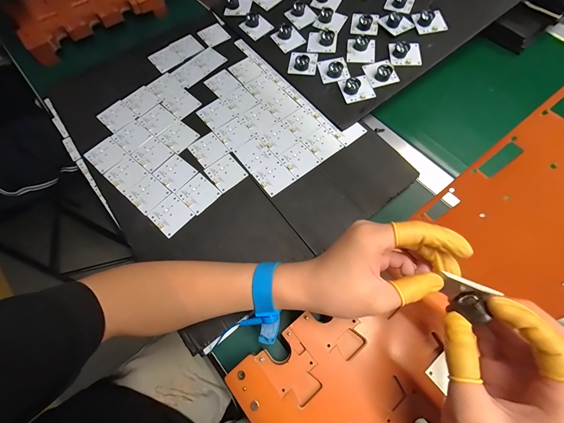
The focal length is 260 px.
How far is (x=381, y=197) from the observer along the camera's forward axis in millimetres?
343

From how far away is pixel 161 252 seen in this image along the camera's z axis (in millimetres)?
322

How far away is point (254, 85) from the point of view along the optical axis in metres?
0.41

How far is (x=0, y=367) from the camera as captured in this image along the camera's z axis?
0.22 m

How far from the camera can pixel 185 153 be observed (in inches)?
14.45

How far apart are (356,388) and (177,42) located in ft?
1.86

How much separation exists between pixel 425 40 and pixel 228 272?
0.47 meters

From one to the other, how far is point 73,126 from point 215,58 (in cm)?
39.4

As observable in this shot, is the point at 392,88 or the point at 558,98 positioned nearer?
the point at 558,98

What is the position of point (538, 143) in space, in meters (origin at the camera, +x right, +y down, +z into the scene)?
(0.202, -0.053, 0.202)

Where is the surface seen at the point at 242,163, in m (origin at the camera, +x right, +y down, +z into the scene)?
(-0.055, -0.068, 0.360)

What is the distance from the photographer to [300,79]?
41.0 centimetres

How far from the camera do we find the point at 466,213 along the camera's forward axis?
24.3cm

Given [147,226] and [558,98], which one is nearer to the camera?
[558,98]

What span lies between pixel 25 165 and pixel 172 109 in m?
0.33

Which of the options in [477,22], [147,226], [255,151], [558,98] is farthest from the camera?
[477,22]

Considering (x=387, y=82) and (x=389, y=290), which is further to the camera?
(x=387, y=82)

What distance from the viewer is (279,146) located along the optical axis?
372mm

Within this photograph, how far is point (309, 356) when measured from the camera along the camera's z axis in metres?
0.26

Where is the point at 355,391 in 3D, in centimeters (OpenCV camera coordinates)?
(7.1, 17.2, 24.6)

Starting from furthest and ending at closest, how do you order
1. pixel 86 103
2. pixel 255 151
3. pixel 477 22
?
pixel 86 103
pixel 477 22
pixel 255 151

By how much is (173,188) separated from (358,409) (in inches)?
12.79

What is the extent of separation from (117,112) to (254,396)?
0.42m
